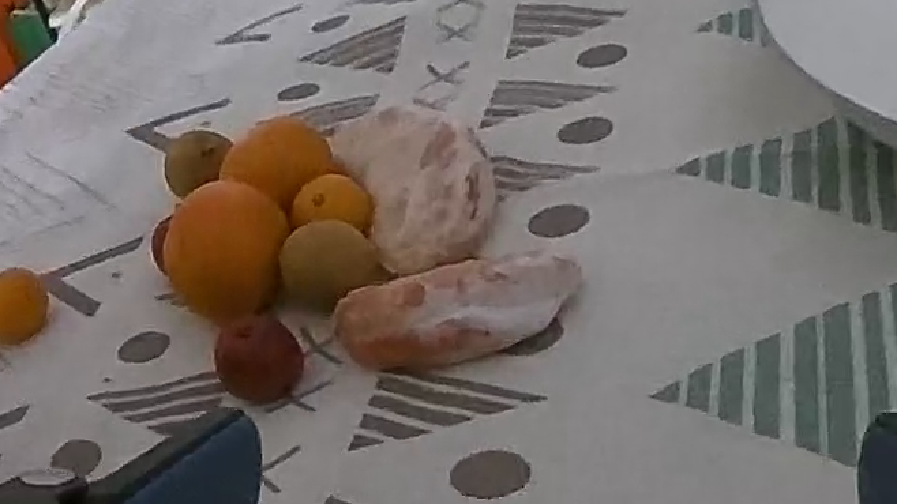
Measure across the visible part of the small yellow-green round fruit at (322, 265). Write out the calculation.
True size ≈ 2.9 cm
Endpoints: (284, 286), (369, 240)
Apparent size = sqrt((369 - 284)^2 + (286 - 240)^2) = 97 px
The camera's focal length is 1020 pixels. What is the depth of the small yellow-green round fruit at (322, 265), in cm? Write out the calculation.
Depth = focal length * true size / apparent size = 1020 * 2.9 / 97 = 30.5 cm
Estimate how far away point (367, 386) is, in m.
0.266
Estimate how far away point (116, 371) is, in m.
0.292
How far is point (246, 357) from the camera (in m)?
0.266
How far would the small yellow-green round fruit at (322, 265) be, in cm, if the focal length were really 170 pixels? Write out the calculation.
Depth = focal length * true size / apparent size = 170 * 2.9 / 97 = 5.1 cm
